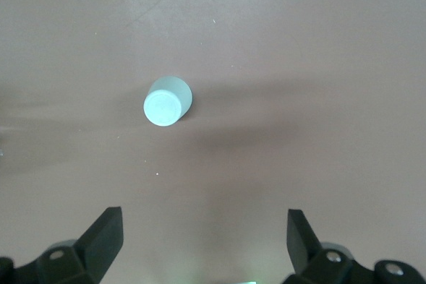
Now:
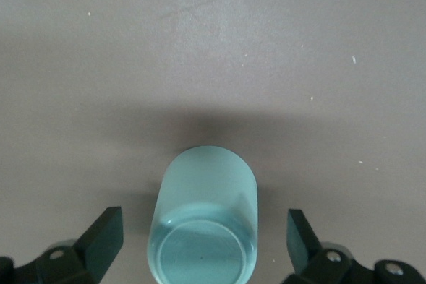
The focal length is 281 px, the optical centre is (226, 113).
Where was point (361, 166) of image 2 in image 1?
[233, 67]
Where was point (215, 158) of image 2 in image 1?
[166, 80]
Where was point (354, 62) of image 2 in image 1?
[214, 22]
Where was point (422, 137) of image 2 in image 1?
[256, 47]
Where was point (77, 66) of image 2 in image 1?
[97, 58]
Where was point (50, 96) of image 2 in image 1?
[90, 74]
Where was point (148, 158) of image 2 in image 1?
[140, 89]
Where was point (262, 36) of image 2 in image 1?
[171, 22]
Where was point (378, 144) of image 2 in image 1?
[238, 55]
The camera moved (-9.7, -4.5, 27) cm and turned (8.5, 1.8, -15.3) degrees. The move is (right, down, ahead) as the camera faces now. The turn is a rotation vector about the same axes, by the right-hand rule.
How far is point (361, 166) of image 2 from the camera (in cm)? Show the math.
Same point in image 1: (233, 67)
Lens distortion: small
Without the rotation = (233, 67) rotated by (-8.5, -1.8, 15.3) degrees = (230, 111)
Disparity in x = 230 - 361 = -131 px
Pixels from centre = 230 - 226 = 4 px
Depth = (focal length * move right - pixels from centre * move ahead) / disparity = (281 * (-9.7) - 4 * 27) / (-131) = (-2725.7 - 108) / (-131) = -2833.7 / (-131) = 21.6 cm
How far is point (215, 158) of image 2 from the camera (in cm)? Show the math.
Same point in image 1: (166, 80)
Lens distortion: small
Without the rotation = (166, 80) rotated by (-8.5, -1.8, 15.3) degrees = (163, 106)
Disparity in x = 163 - 215 = -52 px
Pixels from centre = 163 - 226 = -63 px
Depth = (focal length * move right - pixels from centre * move ahead) / disparity = (281 * (-9.7) - (-63) * 27) / (-52) = (-2725.7 - (-1701)) / (-52) = -1024.7 / (-52) = 19.7 cm
